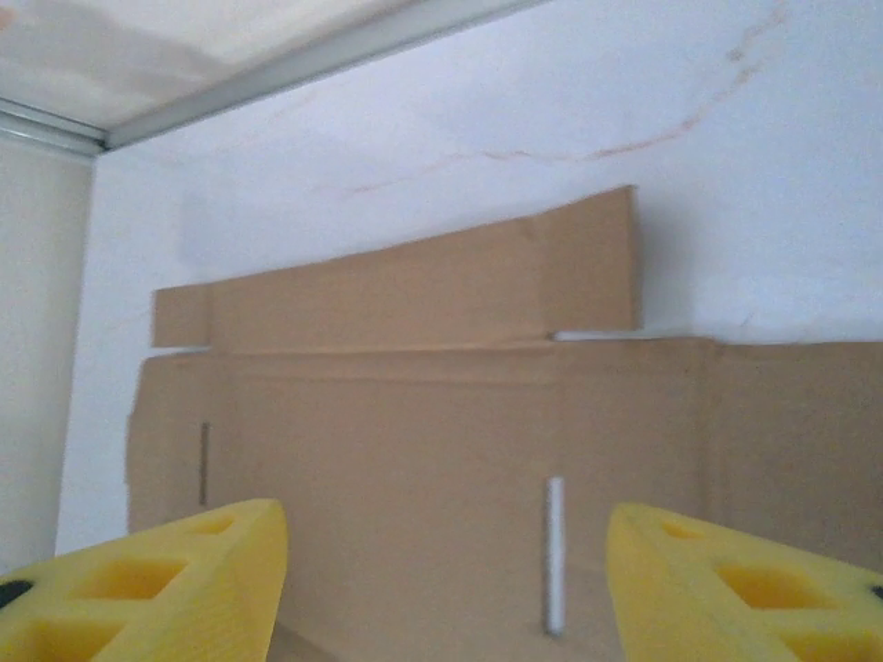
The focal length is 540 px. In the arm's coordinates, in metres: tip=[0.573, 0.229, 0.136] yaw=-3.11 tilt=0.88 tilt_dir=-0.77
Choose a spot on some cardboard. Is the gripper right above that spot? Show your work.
Cardboard: at (534, 276)
Where the gripper would land: (660, 467)
Offset right in the image ≈ -0.045 m
Offset up in the image ≈ 0.069 m
Image right, in the arm's axes = (cos(yaw), sin(yaw)) = (cos(-3.11), sin(-3.11)) = (-1.000, -0.032)
Image up, in the arm's axes = (-sin(yaw), cos(yaw)) = (0.032, -1.000)
Move = offset right · image right + offset up · image up = -0.045 · (-1.000, -0.032) + 0.069 · (0.032, -1.000) = (0.047, -0.068) m
New position = tip + move = (0.573, 0.229) + (0.047, -0.068) = (0.620, 0.161) m
Length of the move = √(0.047² + (-0.068)²) = 0.083 m
Lined up (within 0.02 m)? 0.083 ≥ 0.02, so no
